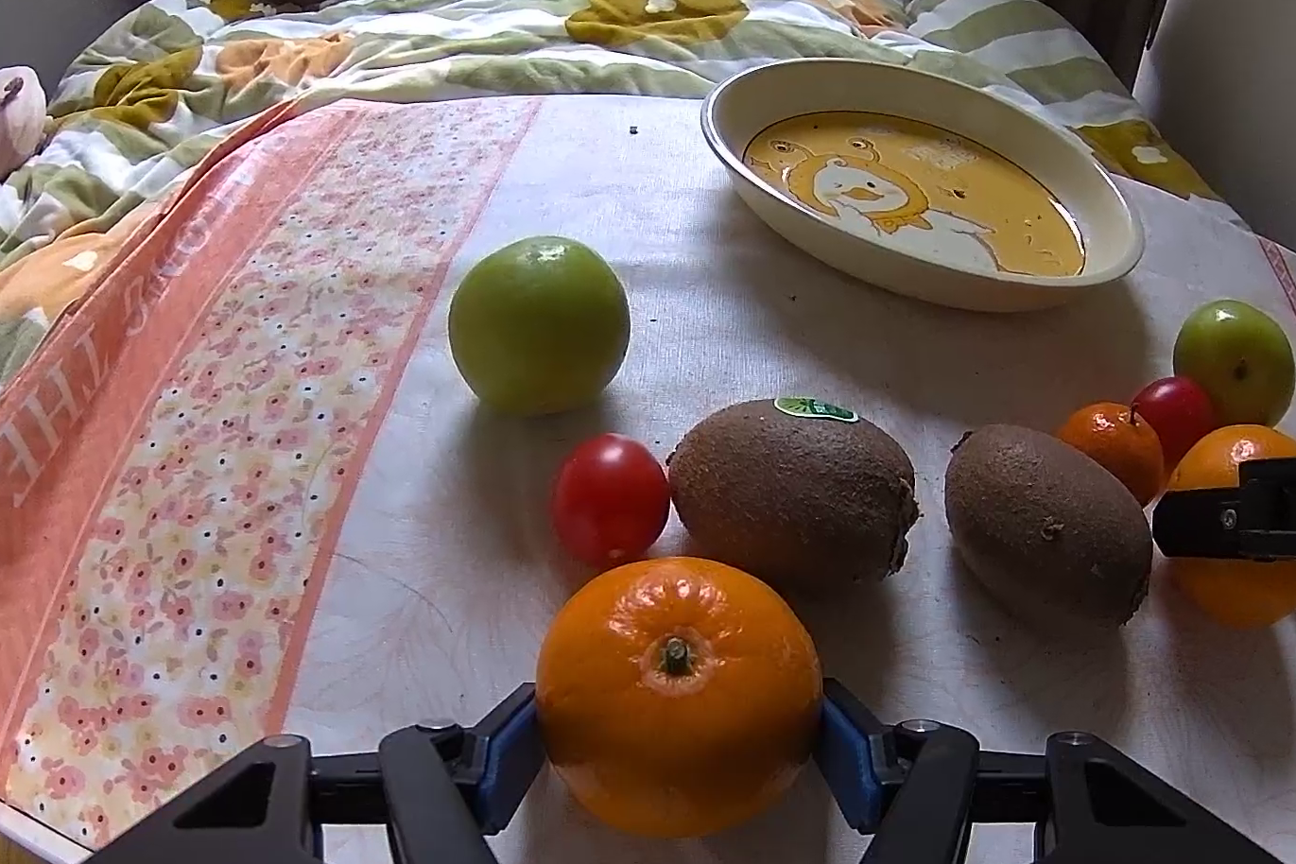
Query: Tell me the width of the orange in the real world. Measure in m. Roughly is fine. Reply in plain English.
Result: To grasp the orange, the gripper must open about 0.05 m.
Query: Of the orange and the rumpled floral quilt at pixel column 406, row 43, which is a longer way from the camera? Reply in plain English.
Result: Between the orange and the rumpled floral quilt, the greater distance from the camera belongs to the rumpled floral quilt.
